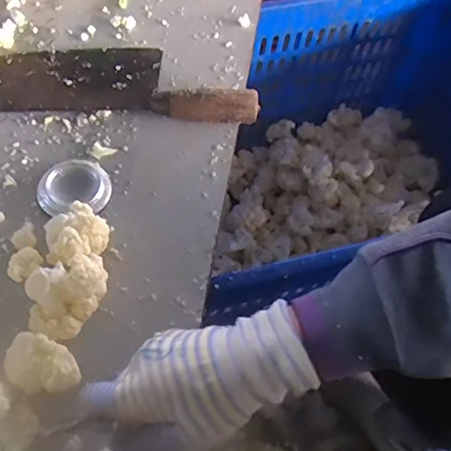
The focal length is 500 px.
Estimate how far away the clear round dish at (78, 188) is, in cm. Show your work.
Edge pixels: (36, 188), (112, 188)
Actual size ≈ 6.7 cm
Apparent size = 112 − 36 = 76 px
Depth = focal length × actual size ÷ apparent size = 500 × 6.7 ÷ 76 = 44.1 cm
